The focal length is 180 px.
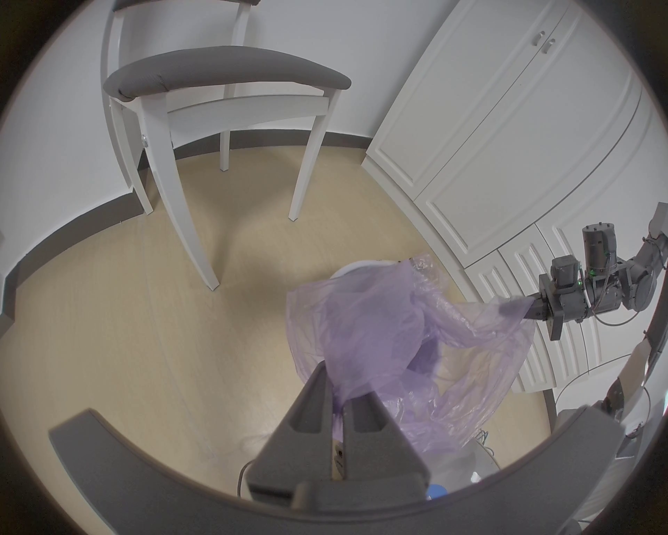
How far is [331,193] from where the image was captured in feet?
2.451

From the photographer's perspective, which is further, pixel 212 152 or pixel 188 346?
pixel 212 152

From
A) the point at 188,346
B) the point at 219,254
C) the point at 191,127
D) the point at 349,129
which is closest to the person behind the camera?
the point at 191,127

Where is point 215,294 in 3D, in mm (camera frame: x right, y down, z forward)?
(-293, 65, 400)

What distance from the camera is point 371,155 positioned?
0.888 meters

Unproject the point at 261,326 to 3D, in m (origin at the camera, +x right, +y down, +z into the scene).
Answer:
(-0.174, 0.139, 0.409)

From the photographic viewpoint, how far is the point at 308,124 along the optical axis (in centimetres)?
78.1

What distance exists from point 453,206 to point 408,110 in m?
0.489

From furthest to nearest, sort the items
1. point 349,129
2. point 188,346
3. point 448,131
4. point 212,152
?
point 349,129 > point 212,152 > point 448,131 > point 188,346

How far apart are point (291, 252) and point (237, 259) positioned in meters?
0.159

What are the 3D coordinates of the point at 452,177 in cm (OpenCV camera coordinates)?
(49.7, -38.1, 62.1)

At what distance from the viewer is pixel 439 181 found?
671 millimetres

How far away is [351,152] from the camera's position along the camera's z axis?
1041 millimetres

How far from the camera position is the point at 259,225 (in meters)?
0.542

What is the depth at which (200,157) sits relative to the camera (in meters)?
0.585

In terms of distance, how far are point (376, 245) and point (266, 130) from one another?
73.7cm

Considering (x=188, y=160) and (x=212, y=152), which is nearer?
(x=188, y=160)

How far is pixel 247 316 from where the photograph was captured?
0.406 m

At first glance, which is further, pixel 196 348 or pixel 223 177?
pixel 223 177

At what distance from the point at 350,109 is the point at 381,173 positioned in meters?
0.418

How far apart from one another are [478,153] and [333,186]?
24.72 inches

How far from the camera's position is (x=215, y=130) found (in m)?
0.155

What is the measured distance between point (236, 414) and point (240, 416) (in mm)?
11
